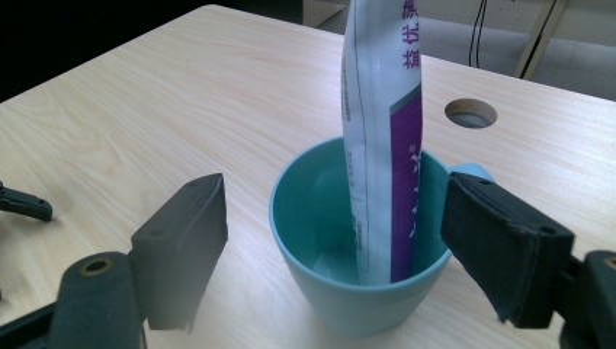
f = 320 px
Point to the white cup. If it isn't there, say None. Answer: None
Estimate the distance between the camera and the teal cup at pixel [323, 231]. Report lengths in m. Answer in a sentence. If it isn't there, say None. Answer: I'd estimate 0.217 m.
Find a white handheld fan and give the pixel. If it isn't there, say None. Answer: None
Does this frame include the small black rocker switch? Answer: no
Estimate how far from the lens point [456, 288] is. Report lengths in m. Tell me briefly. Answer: Roughly 0.209 m.
